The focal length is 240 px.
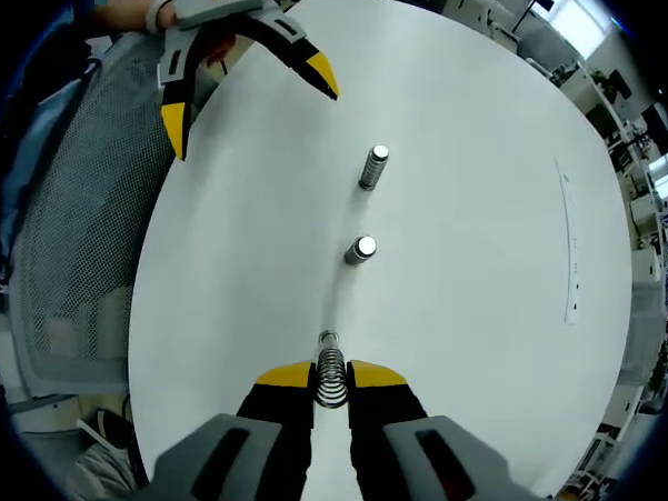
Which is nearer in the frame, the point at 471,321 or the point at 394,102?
the point at 471,321

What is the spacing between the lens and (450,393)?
0.19 m

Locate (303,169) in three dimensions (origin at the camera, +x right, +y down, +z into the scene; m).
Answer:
(-0.030, -0.081, 0.223)

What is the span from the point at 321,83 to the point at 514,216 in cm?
26.9

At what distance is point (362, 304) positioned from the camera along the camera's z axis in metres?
0.20

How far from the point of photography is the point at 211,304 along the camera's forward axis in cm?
19.5

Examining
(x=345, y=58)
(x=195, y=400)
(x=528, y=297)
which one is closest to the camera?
(x=195, y=400)

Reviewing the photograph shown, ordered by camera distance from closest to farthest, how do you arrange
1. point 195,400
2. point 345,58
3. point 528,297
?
1. point 195,400
2. point 528,297
3. point 345,58

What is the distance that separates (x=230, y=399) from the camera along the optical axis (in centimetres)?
17.9

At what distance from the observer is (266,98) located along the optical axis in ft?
0.78

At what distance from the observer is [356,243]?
15.7 centimetres

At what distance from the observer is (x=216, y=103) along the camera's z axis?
235 mm

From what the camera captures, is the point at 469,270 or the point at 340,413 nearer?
the point at 340,413

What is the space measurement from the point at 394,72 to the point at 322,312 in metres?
0.33

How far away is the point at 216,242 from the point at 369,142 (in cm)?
18.9

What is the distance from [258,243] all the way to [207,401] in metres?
0.17

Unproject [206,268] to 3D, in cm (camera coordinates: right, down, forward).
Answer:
(-12.2, 1.7, 20.1)

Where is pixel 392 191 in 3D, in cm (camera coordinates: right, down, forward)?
(5.9, -5.9, 22.5)

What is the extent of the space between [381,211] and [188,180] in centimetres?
21.0

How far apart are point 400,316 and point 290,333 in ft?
0.33

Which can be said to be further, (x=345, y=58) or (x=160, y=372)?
(x=345, y=58)

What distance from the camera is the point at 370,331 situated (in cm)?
20.0

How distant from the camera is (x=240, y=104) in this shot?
236 millimetres
